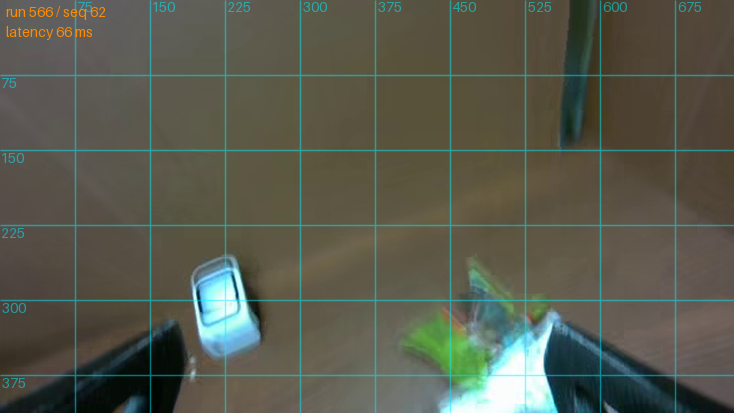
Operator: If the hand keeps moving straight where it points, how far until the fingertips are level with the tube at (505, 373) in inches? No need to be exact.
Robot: Roughly 10 inches.
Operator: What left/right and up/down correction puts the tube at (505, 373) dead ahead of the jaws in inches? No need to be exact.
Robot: The move is 7 inches right and 12 inches down.
